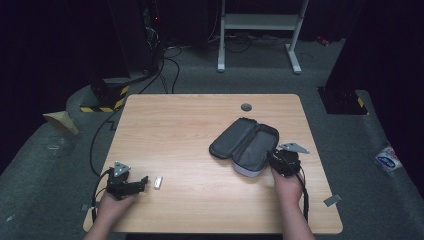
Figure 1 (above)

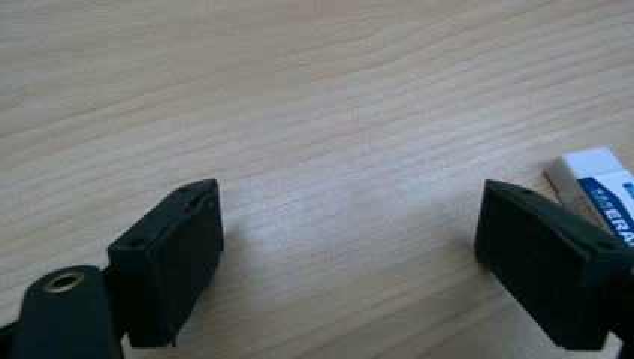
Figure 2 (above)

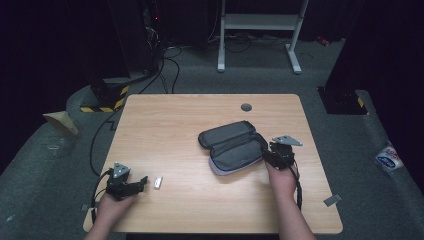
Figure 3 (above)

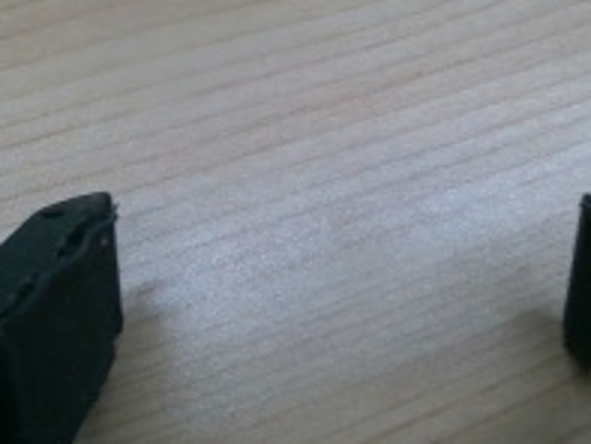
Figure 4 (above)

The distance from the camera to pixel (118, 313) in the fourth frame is 9.8 cm.
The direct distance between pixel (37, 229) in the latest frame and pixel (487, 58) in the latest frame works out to 9.4 cm.
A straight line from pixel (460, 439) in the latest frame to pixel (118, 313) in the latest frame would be 5.4 cm long.
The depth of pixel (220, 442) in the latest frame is 9.6 cm.
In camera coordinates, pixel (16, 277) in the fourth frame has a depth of 6.7 cm.
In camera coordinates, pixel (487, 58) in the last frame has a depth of 13.1 cm.
